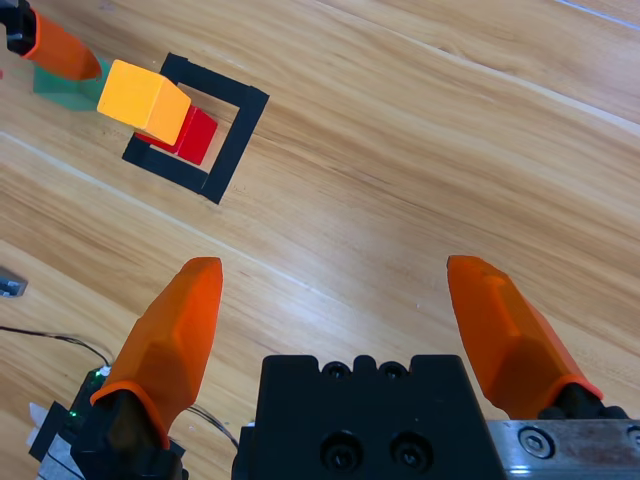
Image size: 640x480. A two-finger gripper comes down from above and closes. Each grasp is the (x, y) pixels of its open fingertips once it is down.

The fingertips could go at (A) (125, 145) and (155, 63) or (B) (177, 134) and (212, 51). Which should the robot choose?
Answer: A

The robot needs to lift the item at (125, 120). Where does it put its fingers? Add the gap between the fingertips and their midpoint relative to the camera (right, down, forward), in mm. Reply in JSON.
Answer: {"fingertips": [[139, 144], [172, 75]], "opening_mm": 57, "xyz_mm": [-122, -103, 290]}

